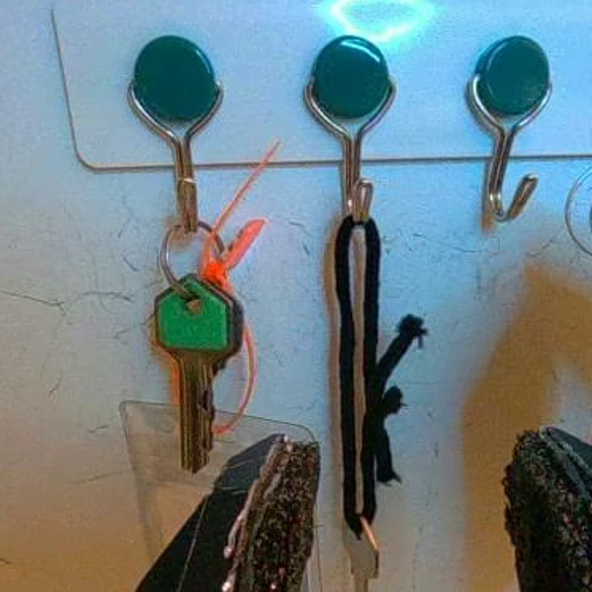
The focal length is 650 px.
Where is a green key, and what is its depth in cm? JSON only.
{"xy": [172, 76], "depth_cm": 11.7}
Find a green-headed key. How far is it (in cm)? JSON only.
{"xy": [200, 321], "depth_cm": 12.7}
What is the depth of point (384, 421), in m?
0.155
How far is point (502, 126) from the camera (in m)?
0.131
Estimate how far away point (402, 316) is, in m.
0.147
